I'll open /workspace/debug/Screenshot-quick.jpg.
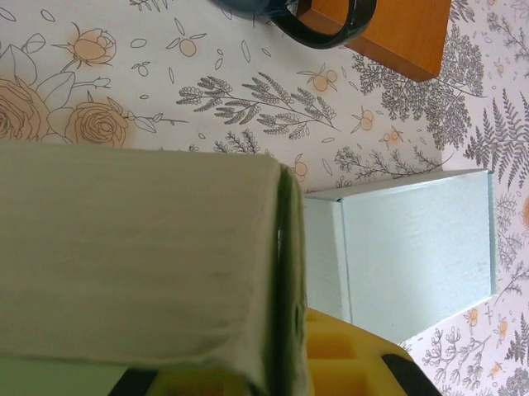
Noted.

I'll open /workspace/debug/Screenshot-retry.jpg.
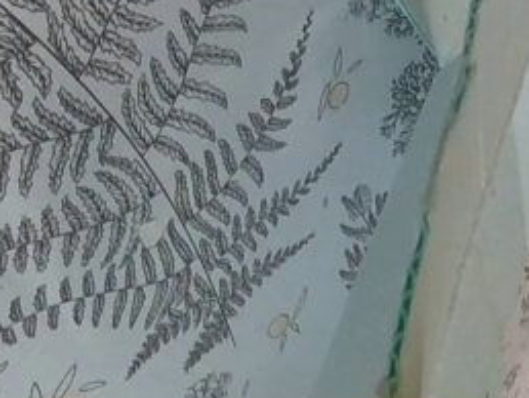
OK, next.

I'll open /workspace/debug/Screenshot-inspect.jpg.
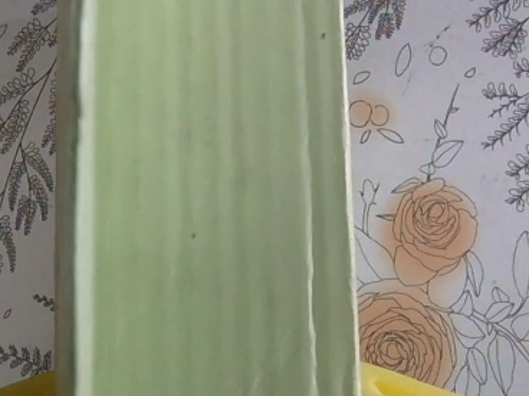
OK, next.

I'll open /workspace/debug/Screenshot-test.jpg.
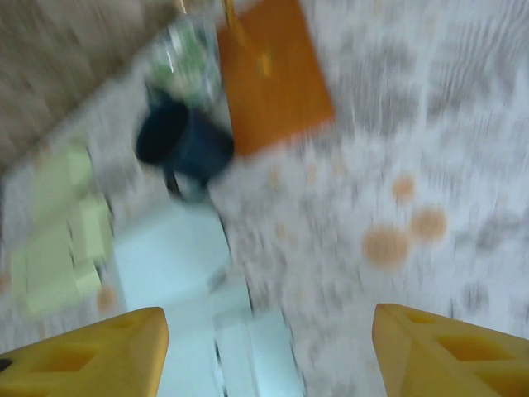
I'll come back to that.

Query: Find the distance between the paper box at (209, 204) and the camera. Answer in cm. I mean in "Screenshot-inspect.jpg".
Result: The camera is 7 cm from the paper box at (209, 204).
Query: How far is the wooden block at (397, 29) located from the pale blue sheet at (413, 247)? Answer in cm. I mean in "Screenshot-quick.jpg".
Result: I get 15 cm.
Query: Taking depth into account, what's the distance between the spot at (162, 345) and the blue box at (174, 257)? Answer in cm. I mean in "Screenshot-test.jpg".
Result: Best guess: 34 cm.
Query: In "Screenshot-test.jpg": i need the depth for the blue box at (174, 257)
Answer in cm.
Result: It's 42 cm away.
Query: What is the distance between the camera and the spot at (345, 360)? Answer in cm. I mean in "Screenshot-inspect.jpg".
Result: I'd say 7 cm.
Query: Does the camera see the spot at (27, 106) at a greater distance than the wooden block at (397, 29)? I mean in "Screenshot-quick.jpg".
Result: no
